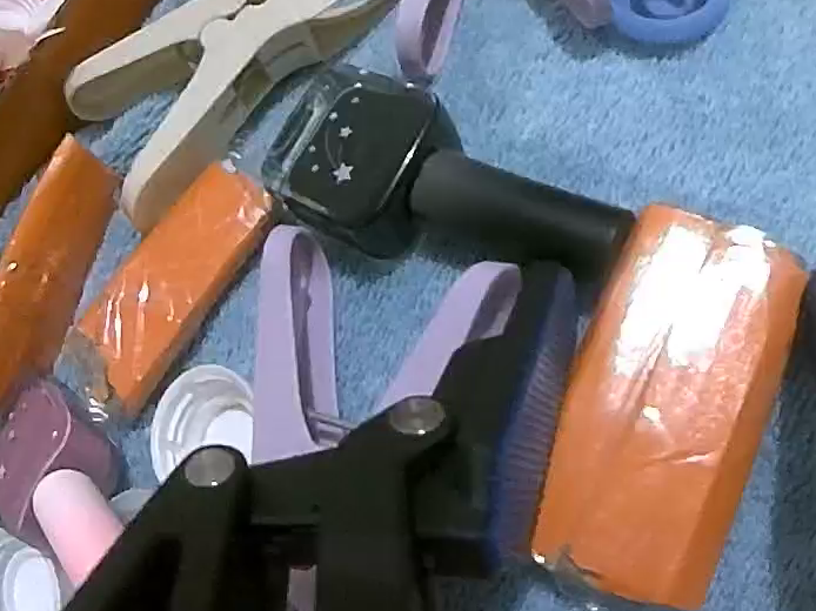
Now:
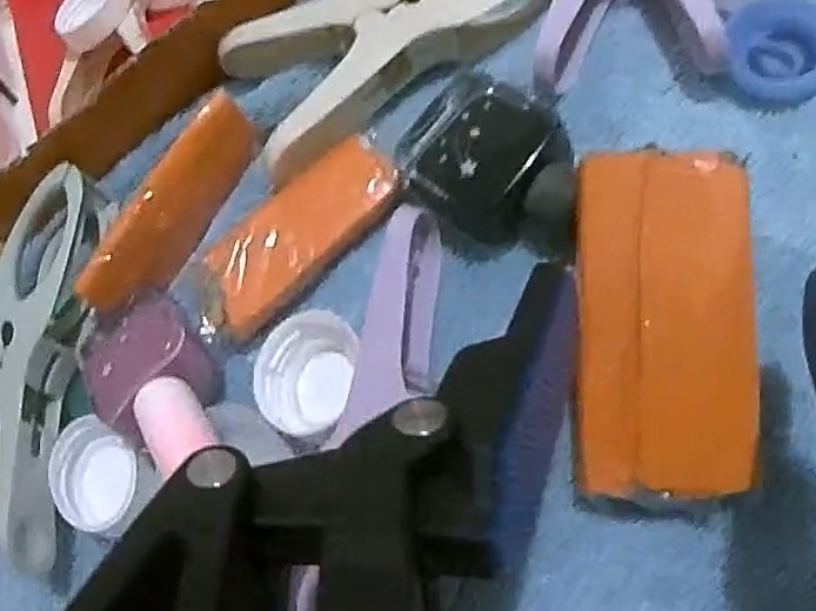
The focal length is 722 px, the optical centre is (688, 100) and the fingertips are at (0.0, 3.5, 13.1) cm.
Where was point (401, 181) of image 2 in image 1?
[274, 202]
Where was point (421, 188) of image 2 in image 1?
[296, 206]
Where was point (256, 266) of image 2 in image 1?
[133, 325]
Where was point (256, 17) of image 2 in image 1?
[99, 49]
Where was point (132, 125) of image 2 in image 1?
out of view
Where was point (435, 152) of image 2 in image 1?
[305, 162]
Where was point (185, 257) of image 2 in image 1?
[63, 331]
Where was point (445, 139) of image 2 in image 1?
[314, 146]
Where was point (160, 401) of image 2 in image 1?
[60, 499]
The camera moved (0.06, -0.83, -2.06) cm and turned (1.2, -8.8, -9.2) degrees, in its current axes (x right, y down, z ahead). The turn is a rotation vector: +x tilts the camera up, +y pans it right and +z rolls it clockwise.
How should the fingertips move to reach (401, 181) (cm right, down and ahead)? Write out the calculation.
In image 1: (274, 202)
Lens distortion: too large to triangulate
Depth ≈ 16.4 cm
Right of the camera ≈ -6.9 cm
Down from the camera ≈ 2.0 cm
From the fingertips = (right, down, depth) - fingertips = (-6.9, 2.0, 16.4) - (0.0, 3.5, 13.1) = (-6.9, -1.5, 3.3) cm
Would closing now pinch that exact spot? no
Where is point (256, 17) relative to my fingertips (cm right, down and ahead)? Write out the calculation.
In image 1: (99, 49)
Lens distortion: too large to triangulate
Depth ≈ 18.7 cm
Right of the camera ≈ -12.9 cm
Down from the camera ≈ -2.5 cm
From the fingertips = (right, down, depth) - fingertips = (-12.9, -2.5, 18.7) - (0.0, 3.5, 13.1) = (-12.9, -6.0, 5.6) cm
Would closing now pinch that exact spot? no
